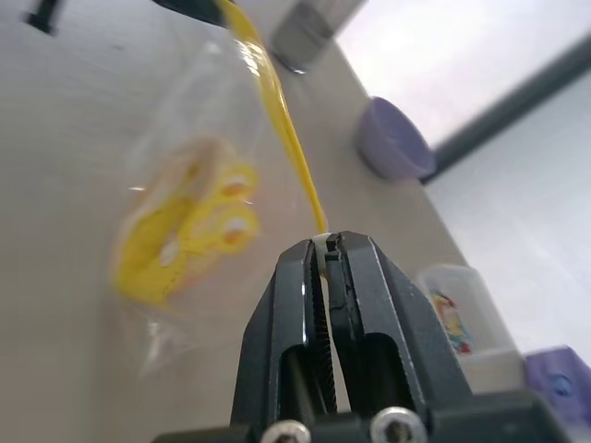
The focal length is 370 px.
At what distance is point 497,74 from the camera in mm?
727

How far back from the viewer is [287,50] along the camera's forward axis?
0.508 meters

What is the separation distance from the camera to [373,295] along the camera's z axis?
0.067m

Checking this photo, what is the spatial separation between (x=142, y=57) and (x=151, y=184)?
123mm

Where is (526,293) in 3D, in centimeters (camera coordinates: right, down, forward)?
(44.0, 13.3, 66.7)

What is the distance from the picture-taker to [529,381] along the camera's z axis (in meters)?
0.464

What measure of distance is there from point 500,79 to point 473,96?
0.056m

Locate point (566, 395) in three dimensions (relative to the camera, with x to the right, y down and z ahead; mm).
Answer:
(336, 211, 436)

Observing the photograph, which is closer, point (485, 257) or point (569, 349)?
point (569, 349)

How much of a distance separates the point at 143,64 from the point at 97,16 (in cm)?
4.5

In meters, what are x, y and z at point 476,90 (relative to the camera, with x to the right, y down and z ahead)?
(0.389, -0.273, 0.752)

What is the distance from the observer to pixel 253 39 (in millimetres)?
110

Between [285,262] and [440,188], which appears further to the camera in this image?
[440,188]

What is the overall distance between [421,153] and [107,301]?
0.504 metres

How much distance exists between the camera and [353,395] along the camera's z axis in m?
0.065

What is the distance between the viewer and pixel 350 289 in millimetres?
70

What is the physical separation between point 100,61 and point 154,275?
182 millimetres

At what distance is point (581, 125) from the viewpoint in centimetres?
62.5

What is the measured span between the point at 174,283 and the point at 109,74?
0.170 metres

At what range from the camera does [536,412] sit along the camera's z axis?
0.144ft

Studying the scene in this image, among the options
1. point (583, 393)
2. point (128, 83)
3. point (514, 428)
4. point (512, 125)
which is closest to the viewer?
point (514, 428)

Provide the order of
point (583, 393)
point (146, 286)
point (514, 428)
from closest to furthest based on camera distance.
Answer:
point (514, 428) → point (146, 286) → point (583, 393)

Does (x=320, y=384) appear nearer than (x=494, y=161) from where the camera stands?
Yes
